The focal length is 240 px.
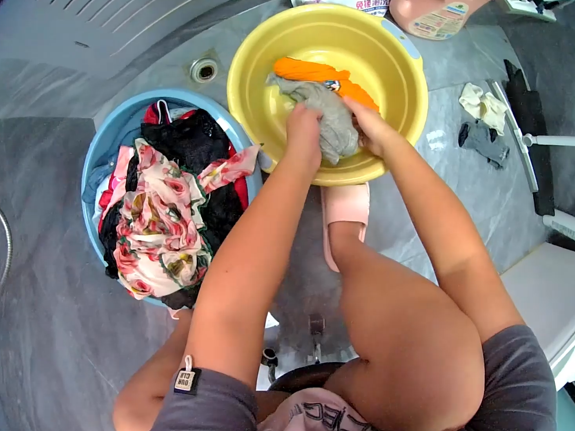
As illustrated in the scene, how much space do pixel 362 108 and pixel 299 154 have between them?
0.16 metres

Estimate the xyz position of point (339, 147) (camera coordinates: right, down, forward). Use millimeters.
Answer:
(89, -119, 403)

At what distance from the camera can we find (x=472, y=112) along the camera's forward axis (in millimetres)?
461

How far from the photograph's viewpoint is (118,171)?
40.2 centimetres

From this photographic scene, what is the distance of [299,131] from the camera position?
326mm

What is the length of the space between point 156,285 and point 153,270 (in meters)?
0.04

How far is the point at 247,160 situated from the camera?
1.256 ft

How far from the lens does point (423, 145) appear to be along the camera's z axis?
0.51 metres

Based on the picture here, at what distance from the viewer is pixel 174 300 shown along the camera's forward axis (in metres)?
0.45

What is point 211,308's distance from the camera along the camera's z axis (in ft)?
0.74

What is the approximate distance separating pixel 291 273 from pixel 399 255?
12.10 inches

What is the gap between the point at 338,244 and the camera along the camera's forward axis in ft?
1.55

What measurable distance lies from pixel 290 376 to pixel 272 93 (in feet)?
2.23

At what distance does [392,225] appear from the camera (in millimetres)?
565

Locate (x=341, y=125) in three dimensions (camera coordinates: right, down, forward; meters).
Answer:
(0.087, -0.150, 0.376)

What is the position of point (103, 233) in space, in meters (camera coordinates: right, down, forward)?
(-0.415, 0.034, 0.427)

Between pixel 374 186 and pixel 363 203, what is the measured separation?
7.9cm

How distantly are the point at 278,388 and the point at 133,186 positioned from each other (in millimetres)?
564
